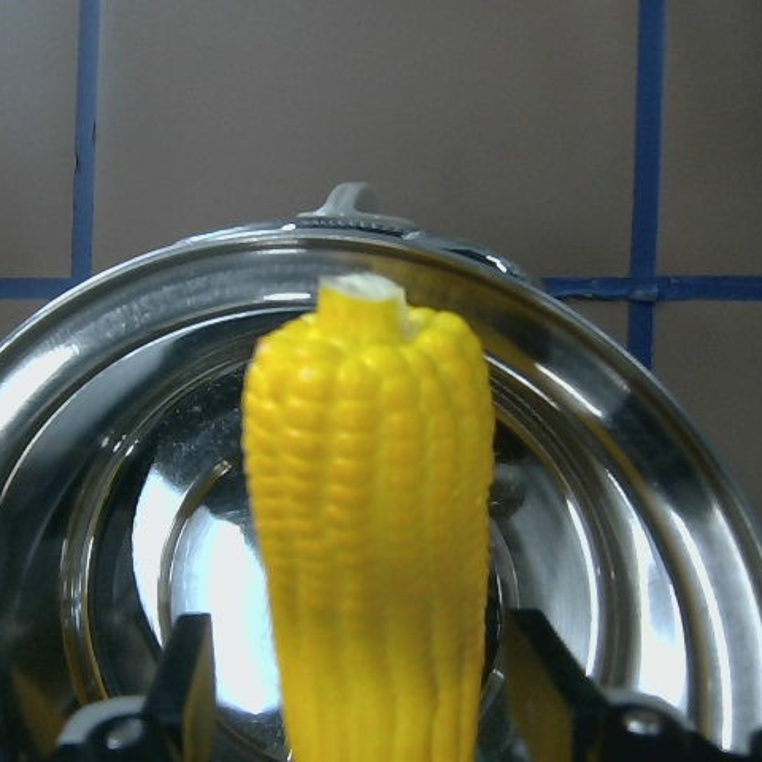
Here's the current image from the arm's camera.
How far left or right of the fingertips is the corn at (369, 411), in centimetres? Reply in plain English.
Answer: It comes to 0.1 centimetres to the right.
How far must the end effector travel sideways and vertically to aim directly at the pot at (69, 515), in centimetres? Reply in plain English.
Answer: Adjust 9.2 centimetres to the left and 0.4 centimetres up.
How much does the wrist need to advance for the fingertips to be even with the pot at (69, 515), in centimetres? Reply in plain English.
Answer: 8.8 centimetres.
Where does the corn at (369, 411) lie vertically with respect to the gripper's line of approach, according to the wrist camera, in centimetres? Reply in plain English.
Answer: 5.4 centimetres up in the tool frame.
